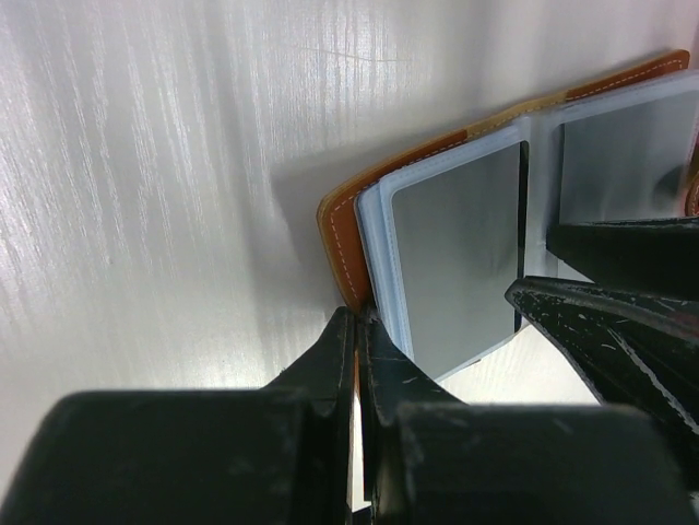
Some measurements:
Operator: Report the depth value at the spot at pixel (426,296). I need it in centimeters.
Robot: The spot at pixel (426,296) sits about 15 centimeters away.
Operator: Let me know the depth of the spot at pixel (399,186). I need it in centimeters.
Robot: Depth: 12 centimeters.
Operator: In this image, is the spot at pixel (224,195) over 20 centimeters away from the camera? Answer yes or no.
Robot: No
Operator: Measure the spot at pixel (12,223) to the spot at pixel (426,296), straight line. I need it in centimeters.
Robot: ~12 centimeters
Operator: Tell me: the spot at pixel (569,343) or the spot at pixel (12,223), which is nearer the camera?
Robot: The spot at pixel (12,223) is in front.
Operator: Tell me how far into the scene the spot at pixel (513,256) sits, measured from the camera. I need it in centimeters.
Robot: It's about 16 centimeters away.
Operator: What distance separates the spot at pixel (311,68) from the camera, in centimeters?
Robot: Its depth is about 12 centimeters.
